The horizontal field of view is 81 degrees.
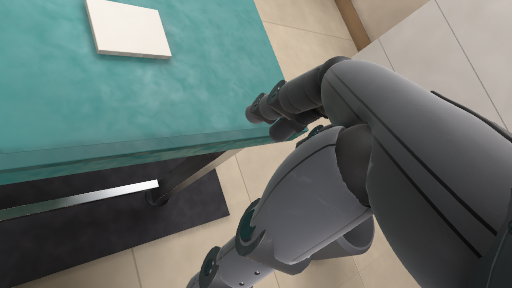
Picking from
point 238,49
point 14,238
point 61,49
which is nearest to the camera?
point 61,49

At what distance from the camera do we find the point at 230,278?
11.9 centimetres

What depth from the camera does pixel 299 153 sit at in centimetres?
9.5

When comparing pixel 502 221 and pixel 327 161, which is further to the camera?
pixel 327 161

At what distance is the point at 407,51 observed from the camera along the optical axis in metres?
2.03

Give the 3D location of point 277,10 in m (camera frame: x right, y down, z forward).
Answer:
(0.170, -1.058, 2.380)

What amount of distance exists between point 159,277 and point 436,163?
1.25 meters

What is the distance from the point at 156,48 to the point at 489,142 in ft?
1.75

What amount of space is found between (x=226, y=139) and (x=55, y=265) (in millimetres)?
826

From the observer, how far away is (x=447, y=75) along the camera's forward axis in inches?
73.68

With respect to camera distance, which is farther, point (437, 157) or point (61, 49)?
point (61, 49)

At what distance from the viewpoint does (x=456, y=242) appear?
5.5 centimetres

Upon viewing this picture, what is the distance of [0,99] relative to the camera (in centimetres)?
36.6

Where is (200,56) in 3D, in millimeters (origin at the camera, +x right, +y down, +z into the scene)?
(-109, -172, 589)

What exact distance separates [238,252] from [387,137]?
0.219ft

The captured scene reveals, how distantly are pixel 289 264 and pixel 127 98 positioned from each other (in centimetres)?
43.0

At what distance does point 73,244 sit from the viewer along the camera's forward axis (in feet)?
3.31

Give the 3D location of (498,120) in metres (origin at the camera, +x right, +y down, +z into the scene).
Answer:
(1.380, -0.134, 1.709)

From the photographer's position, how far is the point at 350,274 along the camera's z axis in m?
1.74

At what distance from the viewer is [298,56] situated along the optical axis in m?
2.30

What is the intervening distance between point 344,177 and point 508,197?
0.04m

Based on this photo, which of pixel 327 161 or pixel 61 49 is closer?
pixel 327 161

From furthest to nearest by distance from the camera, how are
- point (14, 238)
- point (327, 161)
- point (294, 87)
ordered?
1. point (14, 238)
2. point (294, 87)
3. point (327, 161)
